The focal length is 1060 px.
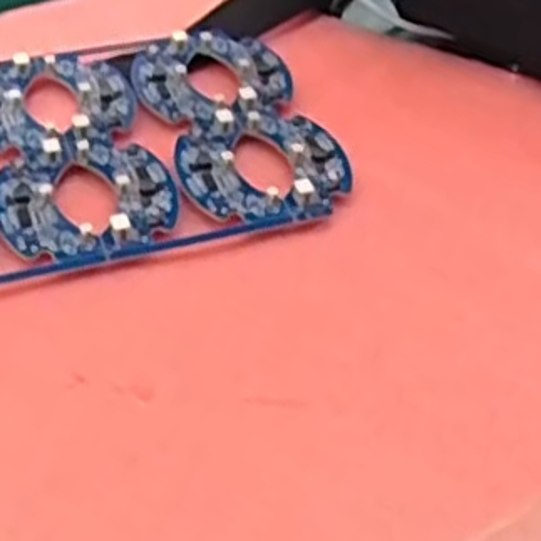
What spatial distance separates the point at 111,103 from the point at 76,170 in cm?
4.3

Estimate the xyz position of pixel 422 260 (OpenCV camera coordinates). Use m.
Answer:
(0.056, -0.004, 0.389)

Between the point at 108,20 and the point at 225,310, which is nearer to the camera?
the point at 225,310

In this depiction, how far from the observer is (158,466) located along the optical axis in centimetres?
31.8

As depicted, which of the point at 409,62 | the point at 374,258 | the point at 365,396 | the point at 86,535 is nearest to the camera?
the point at 86,535

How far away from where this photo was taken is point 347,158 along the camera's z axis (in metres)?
0.42

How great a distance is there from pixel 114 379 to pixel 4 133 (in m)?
0.14

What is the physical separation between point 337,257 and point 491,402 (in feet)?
0.26

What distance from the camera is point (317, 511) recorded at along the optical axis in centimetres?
31.0

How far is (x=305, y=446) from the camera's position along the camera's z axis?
32.6 cm

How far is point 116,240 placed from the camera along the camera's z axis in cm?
38.0

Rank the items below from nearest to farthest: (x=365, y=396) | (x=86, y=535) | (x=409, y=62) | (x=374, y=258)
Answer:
(x=86, y=535) → (x=365, y=396) → (x=374, y=258) → (x=409, y=62)

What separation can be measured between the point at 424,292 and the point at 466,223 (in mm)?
41

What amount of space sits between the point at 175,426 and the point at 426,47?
0.25 meters

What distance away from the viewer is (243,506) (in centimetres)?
31.1

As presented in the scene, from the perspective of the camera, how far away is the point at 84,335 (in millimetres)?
352

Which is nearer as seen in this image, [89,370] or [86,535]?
[86,535]

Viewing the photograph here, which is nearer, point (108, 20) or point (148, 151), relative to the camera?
point (148, 151)

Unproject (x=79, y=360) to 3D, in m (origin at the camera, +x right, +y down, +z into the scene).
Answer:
(-0.061, 0.029, 0.346)

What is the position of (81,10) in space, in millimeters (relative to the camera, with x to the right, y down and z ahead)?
(-93, -128, 521)

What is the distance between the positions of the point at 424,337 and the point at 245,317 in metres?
0.06

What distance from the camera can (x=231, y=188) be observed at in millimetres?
405

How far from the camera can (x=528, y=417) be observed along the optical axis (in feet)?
1.10
